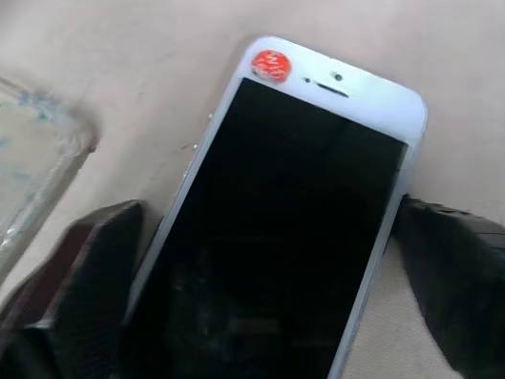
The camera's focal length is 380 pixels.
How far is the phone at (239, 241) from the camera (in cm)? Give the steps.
Real span ~ 5.3 cm
Edge pixels: (165, 216), (369, 287)
Span in the image = sqrt((369 - 165)**2 + (287 - 216)**2) = 216 px
Distance from the camera = focal length * real span / span in the image = 380 * 5.3 / 216 = 9.3 cm
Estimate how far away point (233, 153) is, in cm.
9.9
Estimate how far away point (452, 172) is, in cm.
10.4
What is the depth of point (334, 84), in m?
0.106
